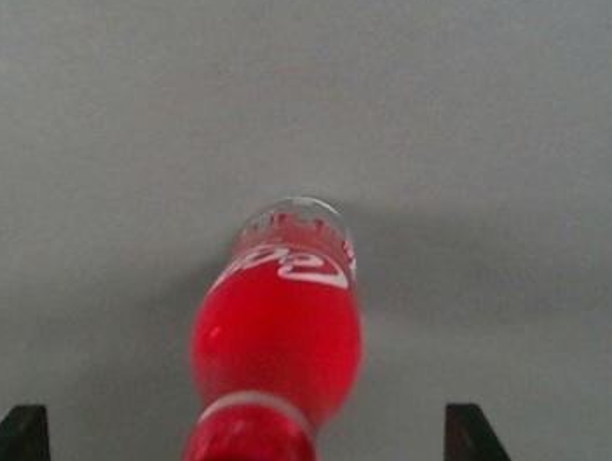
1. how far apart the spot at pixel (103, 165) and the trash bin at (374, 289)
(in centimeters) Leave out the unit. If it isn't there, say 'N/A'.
N/A
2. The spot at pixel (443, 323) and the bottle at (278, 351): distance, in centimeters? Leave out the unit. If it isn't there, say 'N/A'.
16.0
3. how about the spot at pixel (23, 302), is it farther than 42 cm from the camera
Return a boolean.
false
